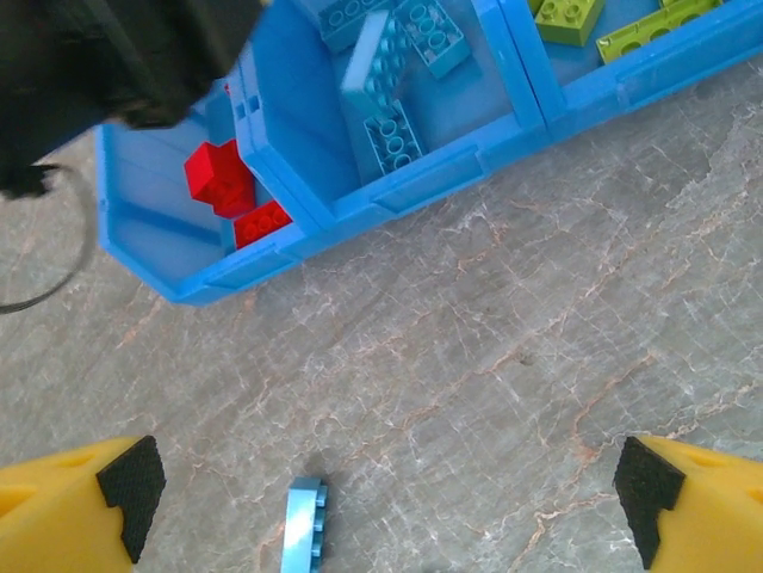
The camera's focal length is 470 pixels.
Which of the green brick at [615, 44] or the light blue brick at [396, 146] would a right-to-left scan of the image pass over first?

The green brick

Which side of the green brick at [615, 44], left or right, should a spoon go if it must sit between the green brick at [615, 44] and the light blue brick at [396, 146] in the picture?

Left

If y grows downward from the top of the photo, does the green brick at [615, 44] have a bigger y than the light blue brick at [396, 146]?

No

